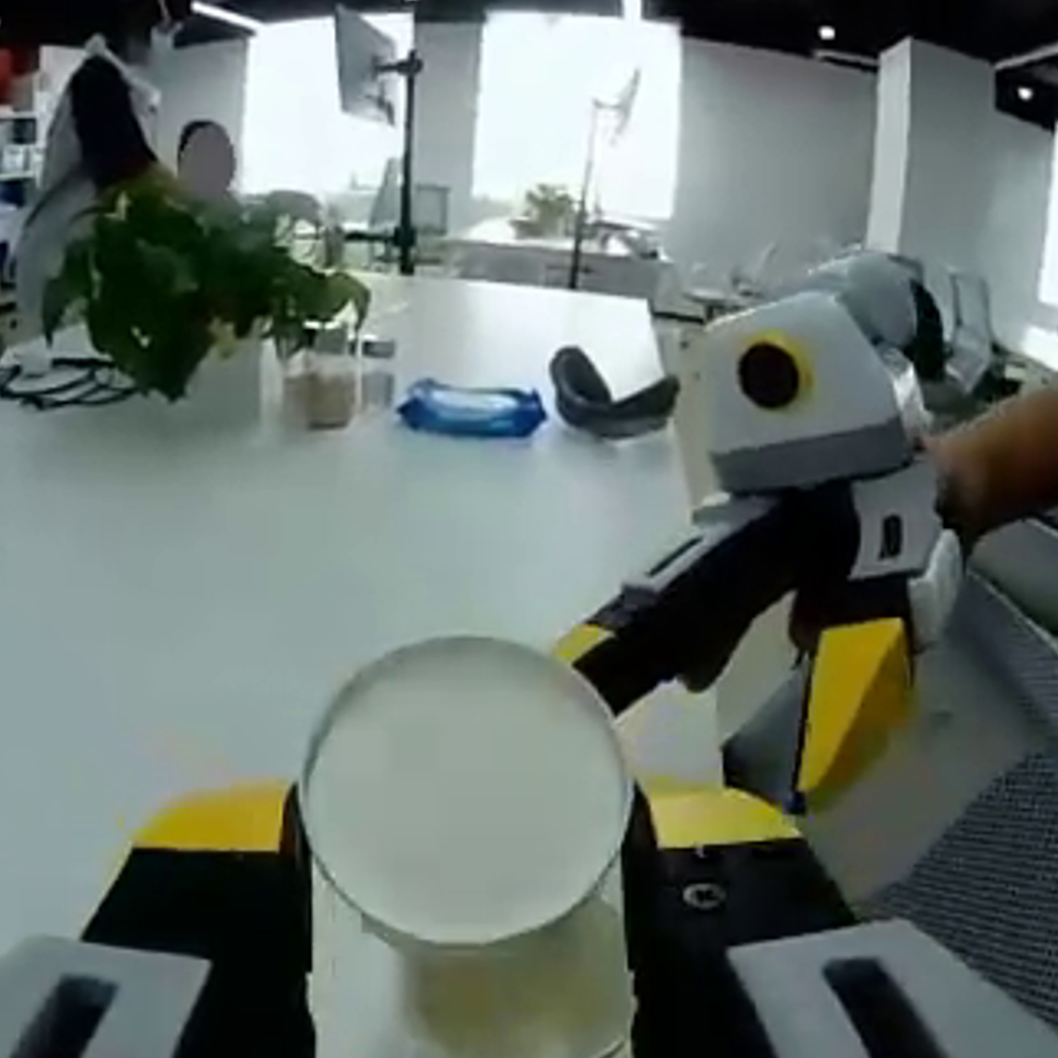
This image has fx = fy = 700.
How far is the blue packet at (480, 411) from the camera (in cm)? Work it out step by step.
Physical size ≈ 17.4 cm
Edge pixels: (402, 402), (543, 419)
Size in the image = √((543 - 402)² + (419 - 402)²) = 142 px
Distance from the camera = focal length × physical size / size in the image = 700 × 17.4 / 142 = 85.8 cm
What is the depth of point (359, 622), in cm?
48.7
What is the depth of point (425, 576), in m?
0.548
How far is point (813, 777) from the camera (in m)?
0.134
